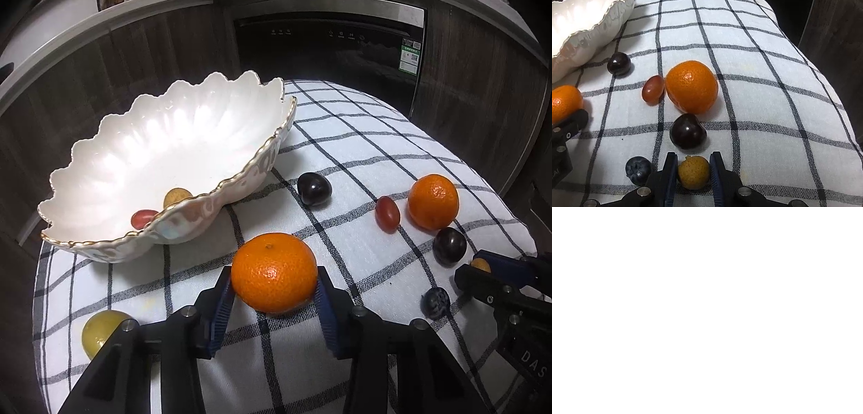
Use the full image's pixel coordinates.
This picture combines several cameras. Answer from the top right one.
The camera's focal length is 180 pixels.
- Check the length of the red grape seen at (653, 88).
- 1.1 in.
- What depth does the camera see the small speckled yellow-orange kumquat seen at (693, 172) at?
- 4.2 in.
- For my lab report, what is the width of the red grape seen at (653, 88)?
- 0.7 in.
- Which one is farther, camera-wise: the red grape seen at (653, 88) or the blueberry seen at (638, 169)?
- The red grape.
